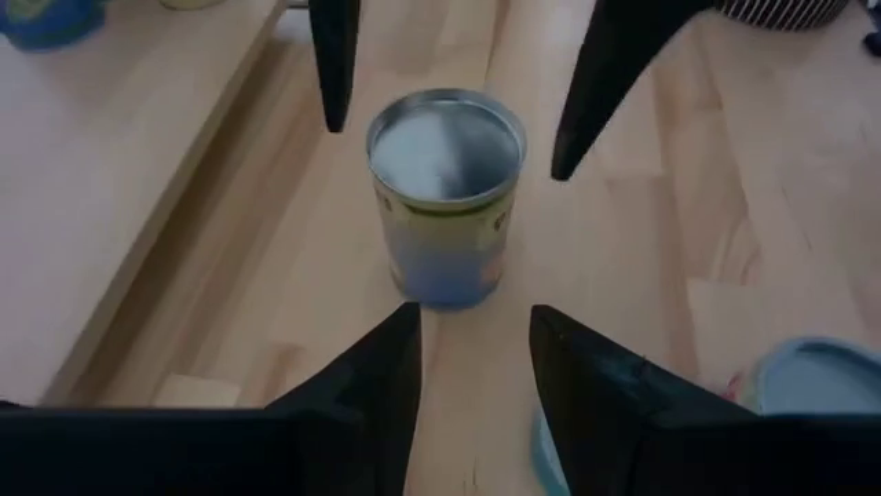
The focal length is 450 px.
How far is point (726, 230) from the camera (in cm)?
27.9
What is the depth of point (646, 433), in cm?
5.9
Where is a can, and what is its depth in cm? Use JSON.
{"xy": [445, 137], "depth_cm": 18.4}
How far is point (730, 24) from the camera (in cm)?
40.5
